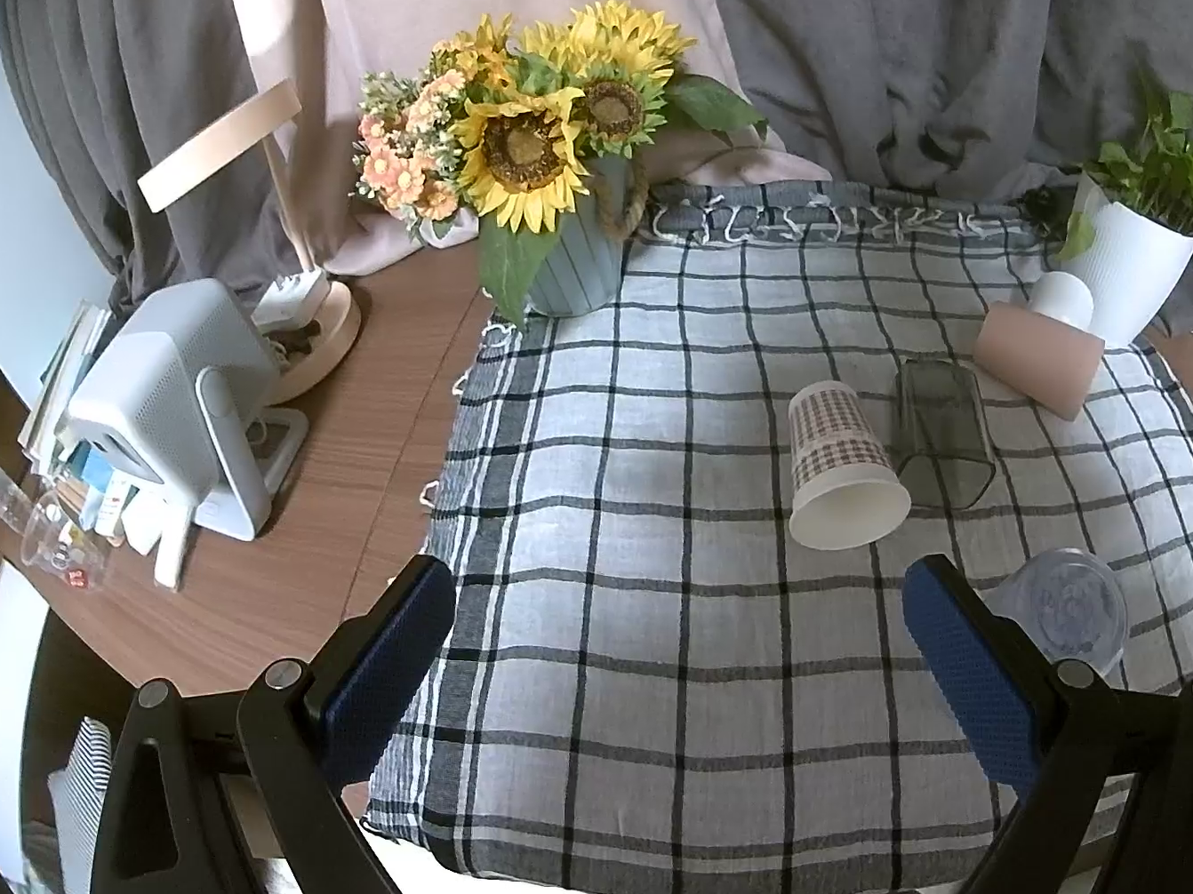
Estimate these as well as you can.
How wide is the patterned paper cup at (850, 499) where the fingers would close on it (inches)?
It's about 2.3 inches across.

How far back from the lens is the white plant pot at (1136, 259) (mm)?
351 millimeters or so.

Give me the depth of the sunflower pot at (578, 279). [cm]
It's about 46.7 centimeters away.

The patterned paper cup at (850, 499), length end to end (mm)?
Around 103 millimeters, longest side.

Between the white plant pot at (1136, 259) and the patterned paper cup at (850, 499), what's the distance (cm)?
It's about 37.2 centimeters.

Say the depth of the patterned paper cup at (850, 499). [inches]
11.7 inches, roughly.

